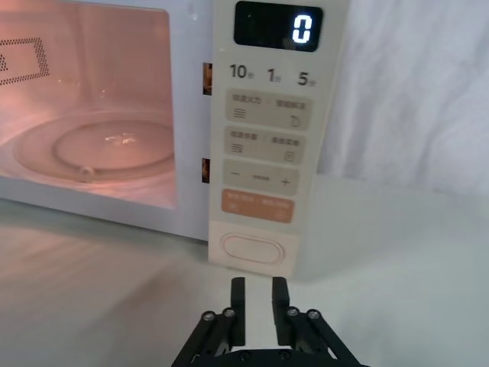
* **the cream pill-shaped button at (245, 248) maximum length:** 5.6 cm
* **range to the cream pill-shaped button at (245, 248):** 26.6 cm
